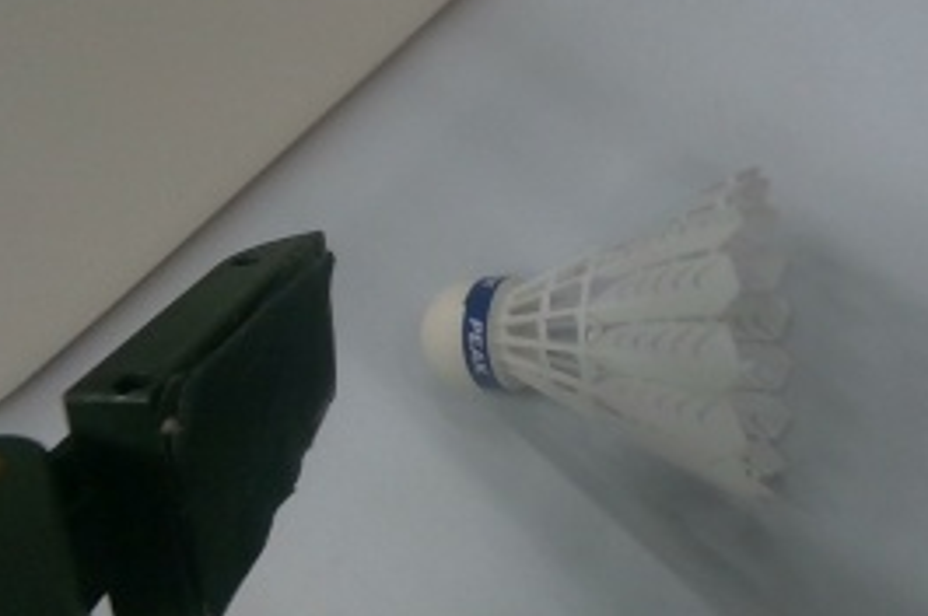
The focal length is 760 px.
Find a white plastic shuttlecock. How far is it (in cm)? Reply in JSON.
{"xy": [639, 334], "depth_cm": 13.6}
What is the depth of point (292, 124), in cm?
20.6
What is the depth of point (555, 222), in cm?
20.2
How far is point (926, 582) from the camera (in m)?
0.156
